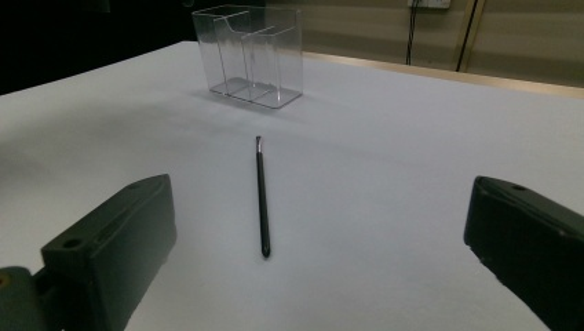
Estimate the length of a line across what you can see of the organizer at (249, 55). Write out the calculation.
True span ≈ 13.1 cm
Edges: (201, 57), (302, 57)
Span in pixels = 302 - 201 = 101 px
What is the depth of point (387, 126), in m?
0.31
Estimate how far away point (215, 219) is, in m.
0.22
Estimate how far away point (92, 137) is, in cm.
32.9
